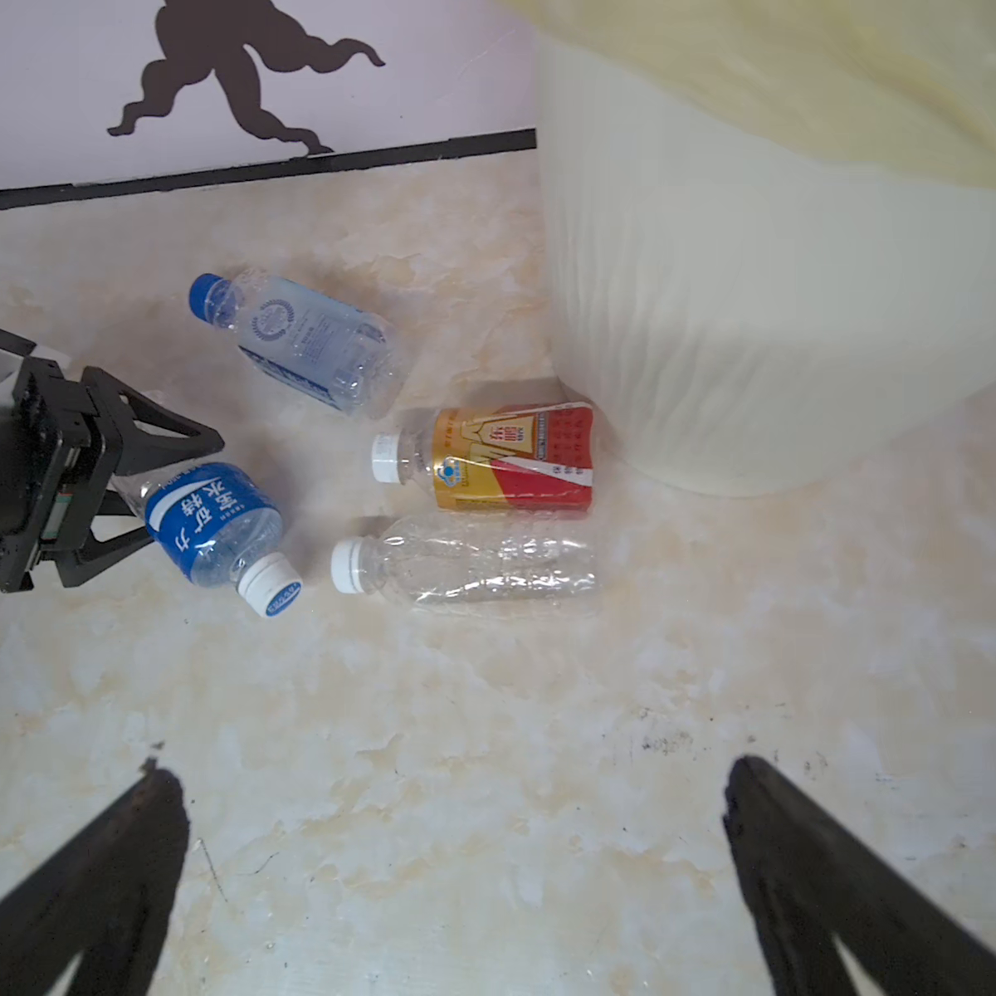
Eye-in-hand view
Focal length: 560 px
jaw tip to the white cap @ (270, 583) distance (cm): 25
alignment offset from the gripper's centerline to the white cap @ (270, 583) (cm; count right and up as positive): (-10, -11)
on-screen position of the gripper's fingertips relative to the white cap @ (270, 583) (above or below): below
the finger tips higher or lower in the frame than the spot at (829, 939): higher
